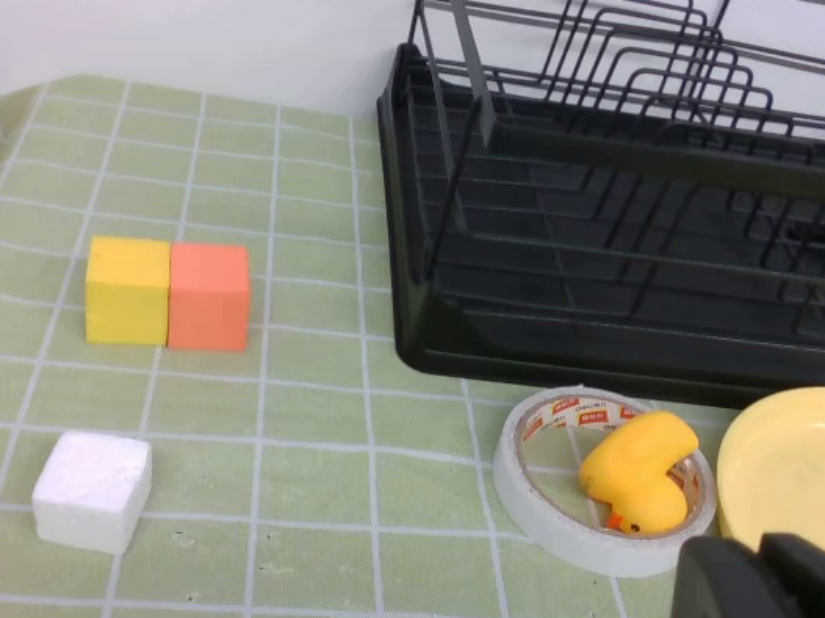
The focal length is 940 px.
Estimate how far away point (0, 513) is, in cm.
37.3
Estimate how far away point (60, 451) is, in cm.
36.7
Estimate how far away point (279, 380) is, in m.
0.458
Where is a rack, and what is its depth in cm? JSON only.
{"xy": [614, 216], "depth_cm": 60.5}
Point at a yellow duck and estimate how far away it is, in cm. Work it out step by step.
Position in the image: (625, 474)
Opposite edges: (626, 532), (646, 414)
Size in pixels = sqrt((646 - 626)^2 + (532 - 414)^2) = 120 px
True size: about 5.2 cm
Depth = focal length * true size / size in pixels = 940 * 5.2 / 120 = 40.7 cm
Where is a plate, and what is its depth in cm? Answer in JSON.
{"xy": [802, 462], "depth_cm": 47.0}
